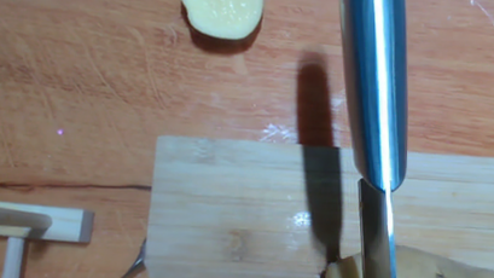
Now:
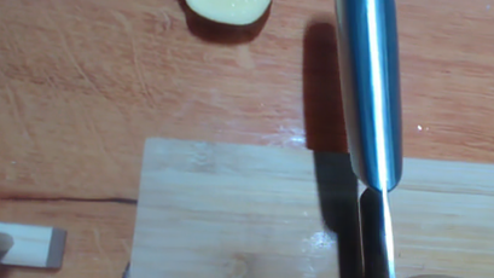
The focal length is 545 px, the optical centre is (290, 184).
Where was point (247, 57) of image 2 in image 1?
[241, 65]
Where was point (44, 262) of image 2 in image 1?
[76, 238]
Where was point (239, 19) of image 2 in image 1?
[234, 35]
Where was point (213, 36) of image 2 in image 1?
[213, 48]
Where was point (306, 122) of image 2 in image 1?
[297, 121]
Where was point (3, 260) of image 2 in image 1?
[43, 236]
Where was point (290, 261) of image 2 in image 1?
[277, 236]
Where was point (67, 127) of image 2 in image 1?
[92, 126]
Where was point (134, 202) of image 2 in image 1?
[149, 188]
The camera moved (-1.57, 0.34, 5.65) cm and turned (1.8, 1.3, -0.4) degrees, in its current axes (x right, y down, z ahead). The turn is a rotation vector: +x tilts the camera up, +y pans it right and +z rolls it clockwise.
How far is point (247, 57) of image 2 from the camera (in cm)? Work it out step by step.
Same point in image 1: (241, 65)
Lens distortion: small
Corrected for the turn = (241, 65) rotated by (-1.8, -1.3, 0.4) degrees = (230, 82)
Parallax in y = 82 - 57 = 25 px
Pixels from centre = 82 - 184 = -102 px
Depth = (focal length × move down - pixels from centre × move ahead) / parallax = (545 × 0.34 - (-102) × 5.65) / 25 = (185.3 - (-576.3)) / 25 = 761.6 / 25 = 30.5 cm
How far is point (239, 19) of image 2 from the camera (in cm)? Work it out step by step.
Same point in image 1: (234, 35)
Lens distortion: small
Corrected for the turn = (234, 35) rotated by (-1.8, -1.3, 0.4) degrees = (223, 52)
Parallax in y = 52 - 19 = 33 px
Pixels from centre = 52 - 184 = -132 px
Depth = (focal length × move down - pixels from centre × move ahead) / parallax = (545 × 0.34 - (-132) × 5.65) / 33 = (185.3 - (-745.8)) / 33 = 931.1 / 33 = 28.2 cm
